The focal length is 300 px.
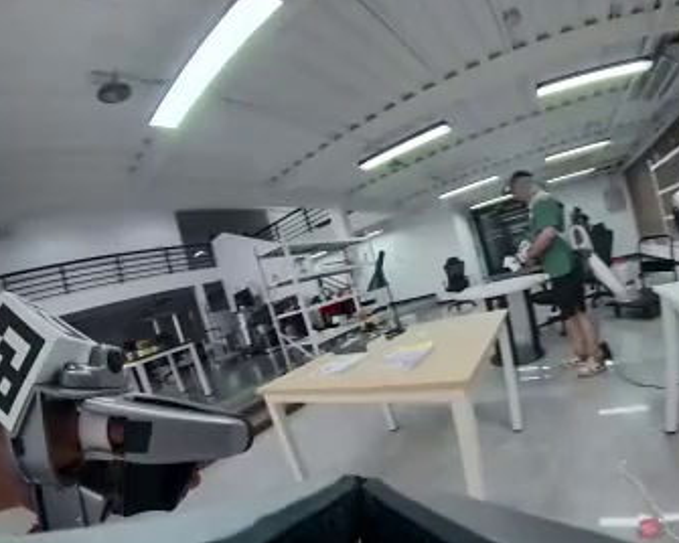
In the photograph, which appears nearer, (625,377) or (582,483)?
(582,483)

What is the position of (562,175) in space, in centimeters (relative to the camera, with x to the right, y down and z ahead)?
(443.5, -211.4, 538.0)

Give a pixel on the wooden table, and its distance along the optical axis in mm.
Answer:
(400, 365), 1060 mm

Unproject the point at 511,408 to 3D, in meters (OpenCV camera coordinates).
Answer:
(0.993, 0.759, 1.489)

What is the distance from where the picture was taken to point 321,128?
131.48 inches

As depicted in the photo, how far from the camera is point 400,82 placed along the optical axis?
2.80 m

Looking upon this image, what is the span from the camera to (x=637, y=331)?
7.253ft

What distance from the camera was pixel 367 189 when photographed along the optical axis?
18.842ft

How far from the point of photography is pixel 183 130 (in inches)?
96.57

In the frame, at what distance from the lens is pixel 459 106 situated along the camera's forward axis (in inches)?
138.44

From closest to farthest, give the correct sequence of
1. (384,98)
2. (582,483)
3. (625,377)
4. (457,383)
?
(457,383) < (582,483) < (625,377) < (384,98)

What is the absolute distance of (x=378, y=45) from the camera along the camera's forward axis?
88.52 inches

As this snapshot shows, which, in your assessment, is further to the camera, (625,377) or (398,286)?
(398,286)

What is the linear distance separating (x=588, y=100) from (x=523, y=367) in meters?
4.04

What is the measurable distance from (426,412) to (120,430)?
235.8 cm

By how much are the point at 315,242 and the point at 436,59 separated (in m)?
2.54

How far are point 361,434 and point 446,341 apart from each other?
4.155 feet

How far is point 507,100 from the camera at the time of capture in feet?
11.38
